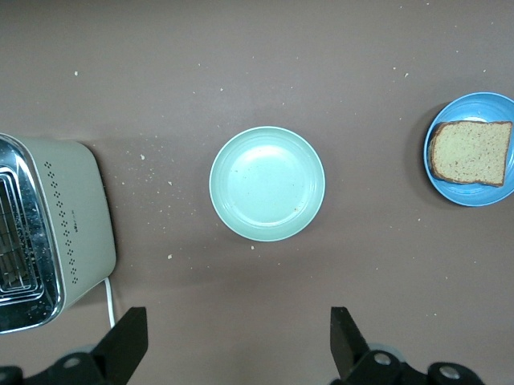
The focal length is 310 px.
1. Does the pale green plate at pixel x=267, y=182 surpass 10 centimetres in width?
Yes.
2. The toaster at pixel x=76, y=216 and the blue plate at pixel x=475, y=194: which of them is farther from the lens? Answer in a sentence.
I think the blue plate.
